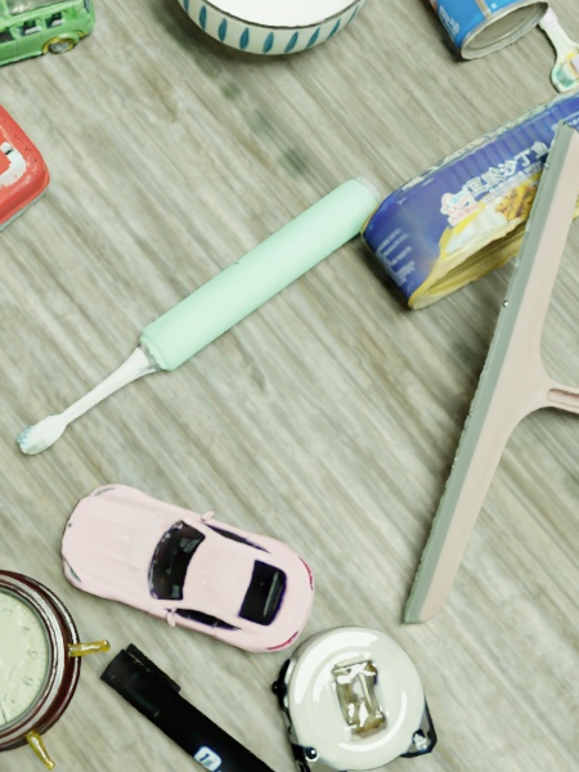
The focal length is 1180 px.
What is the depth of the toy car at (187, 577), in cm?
55.6
